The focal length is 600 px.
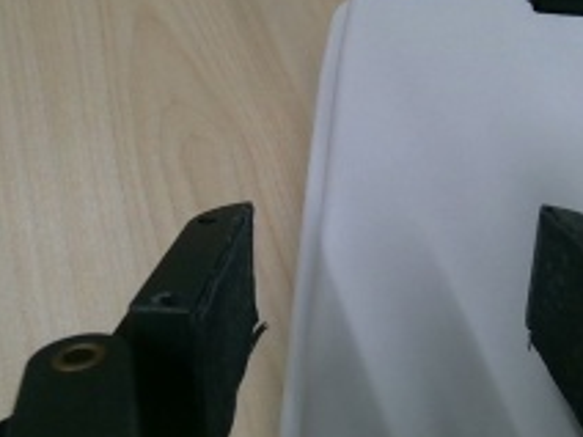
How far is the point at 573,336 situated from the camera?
8.3cm

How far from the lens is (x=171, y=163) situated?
0.176 meters

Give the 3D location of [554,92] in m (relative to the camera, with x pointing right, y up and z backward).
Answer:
(0.067, 0.032, -0.147)

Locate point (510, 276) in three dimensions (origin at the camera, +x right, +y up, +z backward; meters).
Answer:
(0.048, -0.013, -0.129)

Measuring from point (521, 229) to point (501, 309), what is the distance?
0.78 inches

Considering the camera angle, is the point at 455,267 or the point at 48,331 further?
the point at 48,331

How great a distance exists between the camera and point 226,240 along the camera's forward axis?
0.296ft

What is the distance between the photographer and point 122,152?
17.9 centimetres

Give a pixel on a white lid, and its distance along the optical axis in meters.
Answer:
(521, 81), 0.149 meters

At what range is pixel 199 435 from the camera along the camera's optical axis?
0.076 m

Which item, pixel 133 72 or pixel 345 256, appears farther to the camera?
pixel 133 72

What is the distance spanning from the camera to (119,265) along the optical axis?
0.165 m

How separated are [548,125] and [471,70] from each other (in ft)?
0.079

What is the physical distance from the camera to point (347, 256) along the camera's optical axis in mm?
133

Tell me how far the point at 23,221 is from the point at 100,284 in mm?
31

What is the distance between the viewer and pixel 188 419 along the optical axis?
0.076 metres

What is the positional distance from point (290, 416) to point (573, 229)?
0.077 m

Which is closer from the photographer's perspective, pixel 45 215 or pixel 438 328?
pixel 438 328
